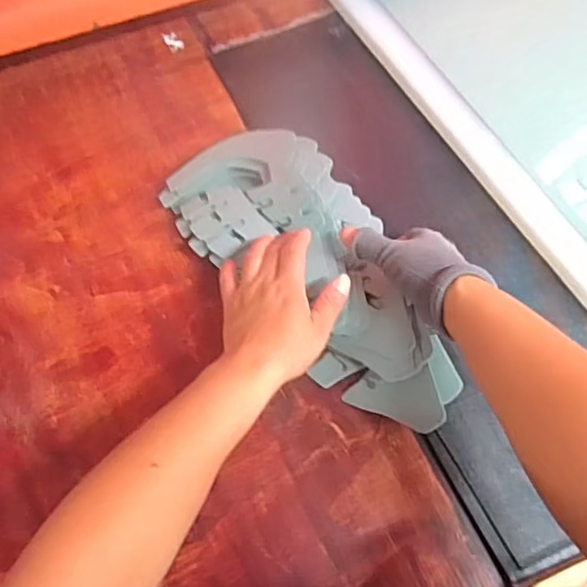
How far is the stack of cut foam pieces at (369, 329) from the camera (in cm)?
49.3
